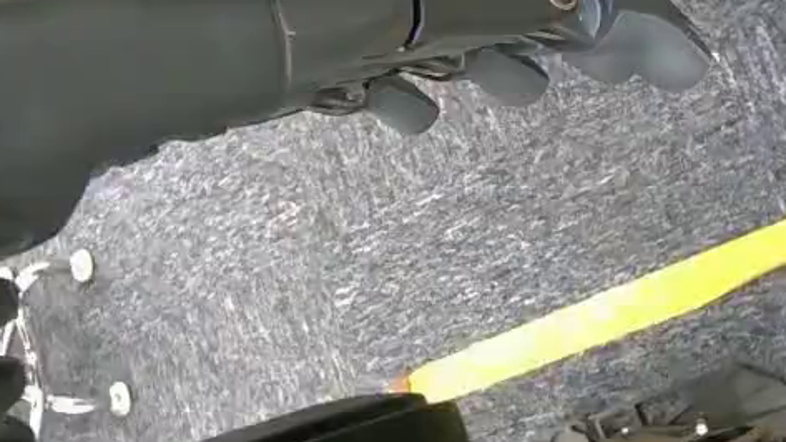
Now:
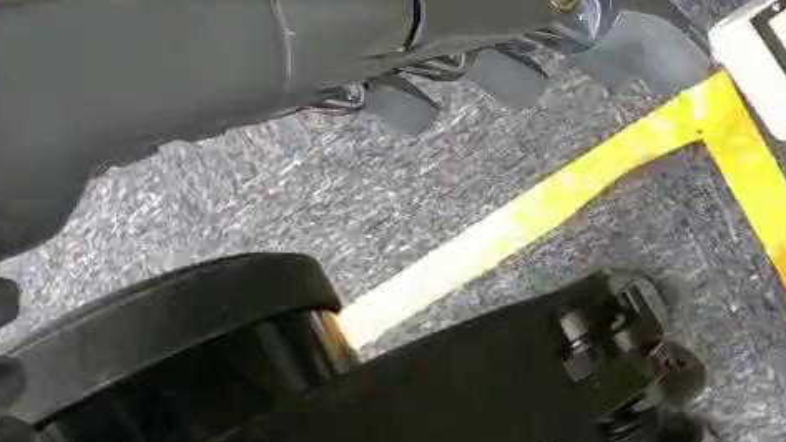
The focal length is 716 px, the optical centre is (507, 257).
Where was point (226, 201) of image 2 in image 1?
[361, 223]
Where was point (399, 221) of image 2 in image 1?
[528, 274]
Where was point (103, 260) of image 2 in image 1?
[238, 258]
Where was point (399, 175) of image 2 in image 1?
[536, 226]
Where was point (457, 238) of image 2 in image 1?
[586, 301]
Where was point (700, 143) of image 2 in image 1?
out of view
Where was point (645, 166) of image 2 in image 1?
out of view
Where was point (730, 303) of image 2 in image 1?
out of view
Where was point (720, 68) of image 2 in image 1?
out of view
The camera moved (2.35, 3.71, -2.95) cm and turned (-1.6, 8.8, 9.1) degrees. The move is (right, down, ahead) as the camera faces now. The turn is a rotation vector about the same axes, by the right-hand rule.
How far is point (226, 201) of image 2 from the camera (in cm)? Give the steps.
Same point in image 1: (361, 223)
Lens distortion: small
Without the rotation = (361, 223) rotated by (1.6, -8.8, -9.1) degrees = (237, 235)
Disparity in y = 235 - 201 = 34 px
Pixels from centre = 235 - 257 = -22 px
Depth = (focal length · move down - pixels from centre · move ahead) / disparity = (716 · 3.71 - (-22) · (-2.95)) / 34 = (2656.36 - 64.9) / 34 = 2591.46 / 34 = 76.2 cm
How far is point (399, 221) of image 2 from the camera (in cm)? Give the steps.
Same point in image 1: (528, 274)
Lens distortion: small
Without the rotation = (528, 274) rotated by (1.6, -8.8, -9.1) degrees = (419, 259)
Disparity in y = 259 - 221 = 38 px
Pixels from centre = 259 - 257 = 2 px
Depth = (focal length · move down - pixels from centre · move ahead) / disparity = (716 · 3.71 - 2 · (-2.95)) / 38 = (2656.36 - (-5.9)) / 38 = 2662.26 / 38 = 70.1 cm
